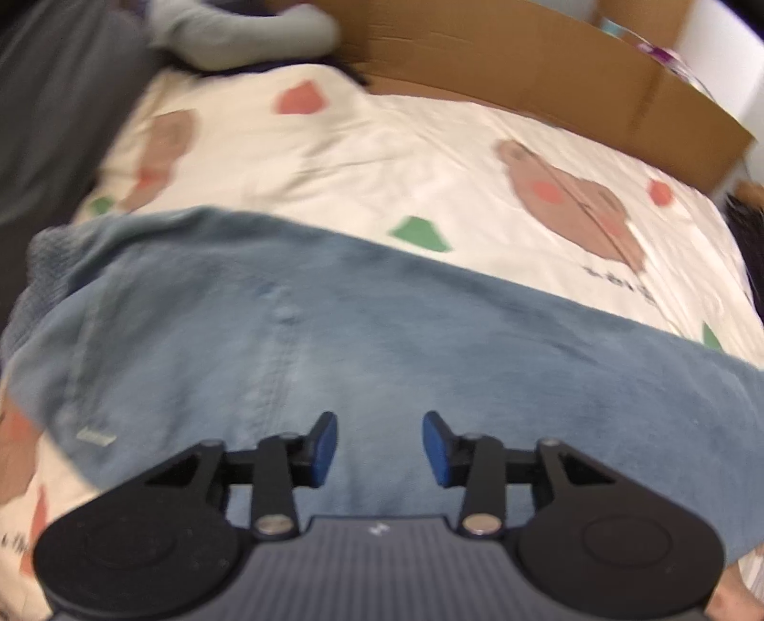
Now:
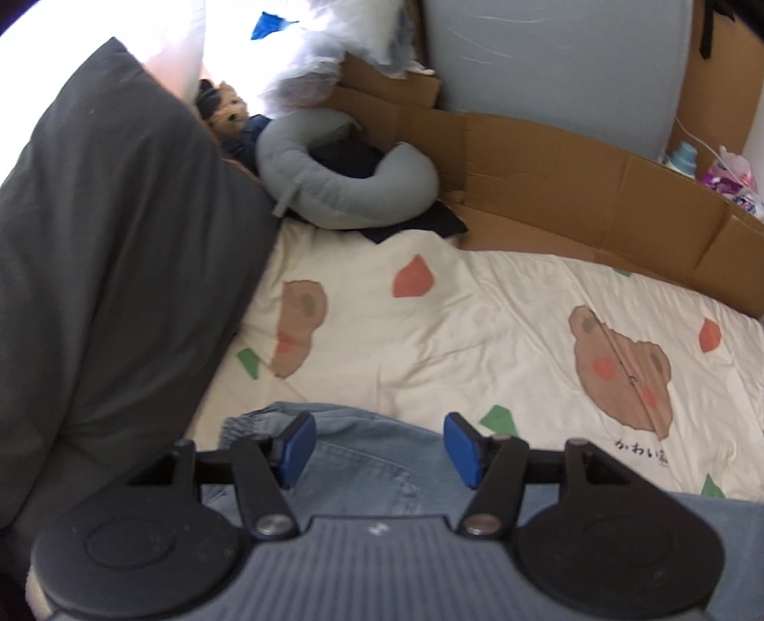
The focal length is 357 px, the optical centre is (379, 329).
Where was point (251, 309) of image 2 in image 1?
[111, 152]
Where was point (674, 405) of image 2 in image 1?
[641, 244]
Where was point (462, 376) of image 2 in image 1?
[363, 187]
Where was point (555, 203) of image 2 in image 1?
[468, 60]
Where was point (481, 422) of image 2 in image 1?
[393, 233]
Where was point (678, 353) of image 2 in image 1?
[630, 200]
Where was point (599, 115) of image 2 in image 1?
out of view
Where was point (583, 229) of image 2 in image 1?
[501, 86]
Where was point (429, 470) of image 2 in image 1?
[319, 282]
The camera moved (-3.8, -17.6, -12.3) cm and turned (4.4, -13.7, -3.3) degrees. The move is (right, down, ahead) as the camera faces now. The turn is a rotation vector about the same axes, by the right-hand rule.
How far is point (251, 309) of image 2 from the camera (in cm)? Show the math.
Same point in image 1: (111, 152)
Lens distortion: too large to triangulate
Estimated depth ~ 50.3 cm
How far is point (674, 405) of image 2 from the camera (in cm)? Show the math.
Same point in image 1: (641, 244)
Lens distortion: too large to triangulate
Estimated depth ~ 38.4 cm
